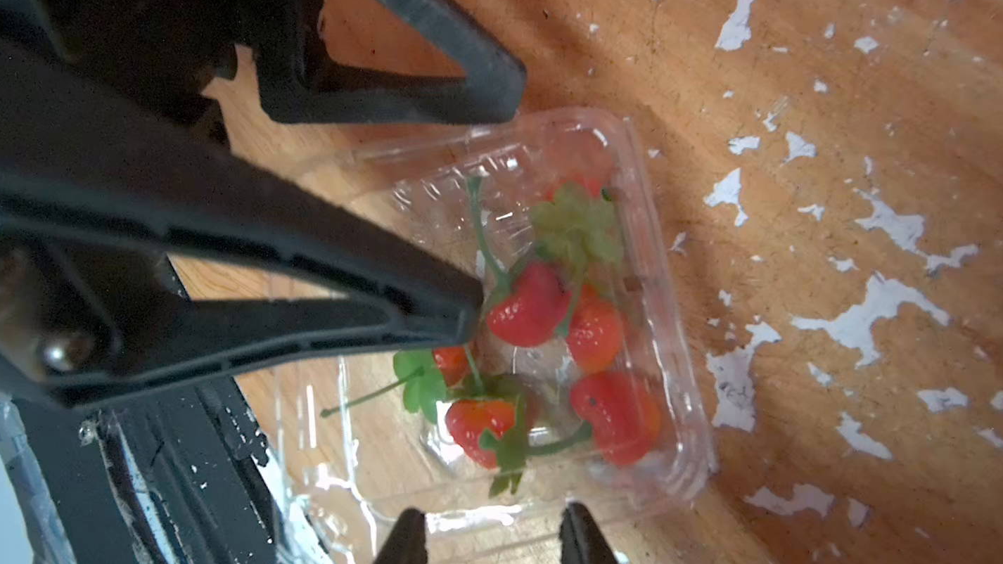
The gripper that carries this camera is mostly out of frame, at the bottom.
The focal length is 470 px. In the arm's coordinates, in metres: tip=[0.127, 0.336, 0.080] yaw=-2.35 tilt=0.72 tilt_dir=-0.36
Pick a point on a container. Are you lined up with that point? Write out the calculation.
Container: at (366, 456)
Where the gripper would land if lowered straight down: (565, 471)
Gap right in the picture ≈ -0.076 m
Gap up in the picture ≈ 0.000 m
Picture right, in the arm's axes = (cos(yaw), sin(yaw)) = (cos(-2.35), sin(-2.35)) = (-0.703, -0.711)
Picture up, in the arm's axes = (-sin(yaw), cos(yaw)) = (0.711, -0.703)
Move = gap right · picture right + gap up · picture up = -0.076 · (-0.703, -0.711) + 0.000 · (0.711, -0.703) = (0.053, 0.054) m
New position = tip + move = (0.127, 0.336) + (0.053, 0.054) = (0.180, 0.390) m
Distance to move = √(0.053² + 0.054²) = 0.076 m
Lined up (within 0.02 m)? 0.076 ≥ 0.02, so no
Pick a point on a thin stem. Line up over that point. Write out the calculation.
Thin stem: at (362, 401)
Where the gripper would land if lowered straight down: (565, 471)
Gap right in the picture ≈ -0.078 m
Gap up in the picture ≈ 0.018 m
Picture right, in the arm's axes = (cos(yaw), sin(yaw)) = (cos(-2.35), sin(-2.35)) = (-0.703, -0.711)
Picture up, in the arm's axes = (-sin(yaw), cos(yaw)) = (0.711, -0.703)
Move = gap right · picture right + gap up · picture up = -0.078 · (-0.703, -0.711) + 0.018 · (0.711, -0.703) = (0.068, 0.043) m
New position = tip + move = (0.127, 0.336) + (0.068, 0.043) = (0.195, 0.379) m
Distance to move = √(0.068² + 0.043²) = 0.080 m
Lined up to begin with (within 0.02 m)? 0.080 ≥ 0.02, so no
